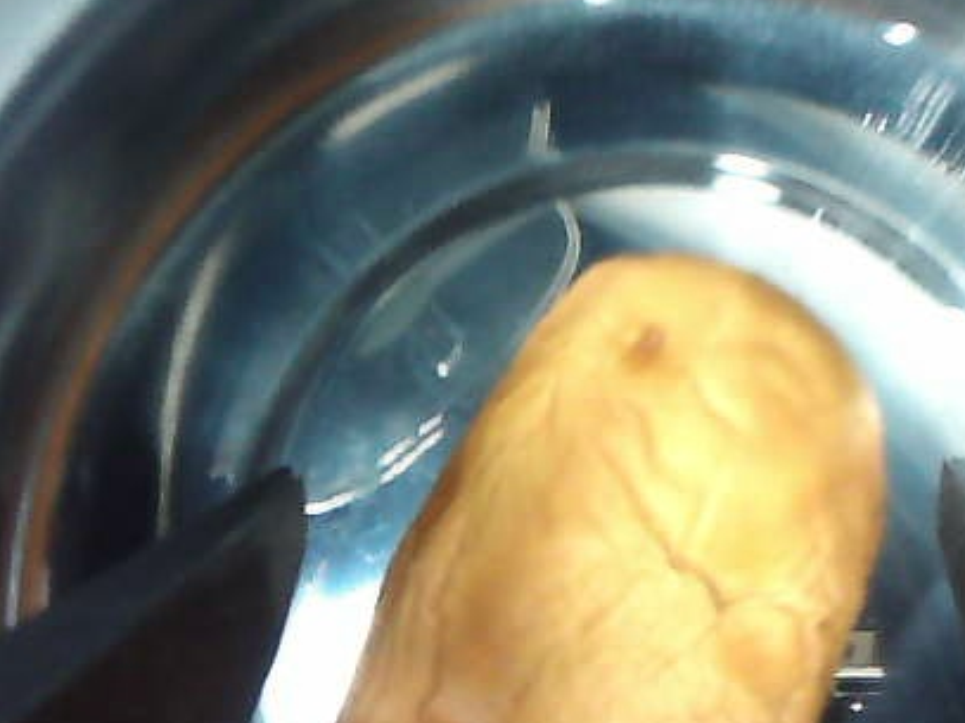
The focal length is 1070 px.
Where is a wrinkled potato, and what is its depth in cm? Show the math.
Location: (627, 579)
Edge pixels: (427, 505), (835, 660)
Span in pixels = √((835 - 427)² + (660 - 505)²) = 436 px
Physical span ≈ 4.6 cm
Distance = focal length × physical span / span in pixels = 1070 × 4.6 / 436 = 11.3 cm
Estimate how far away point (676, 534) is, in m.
0.108
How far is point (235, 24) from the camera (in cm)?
14.9
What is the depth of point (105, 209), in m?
0.153
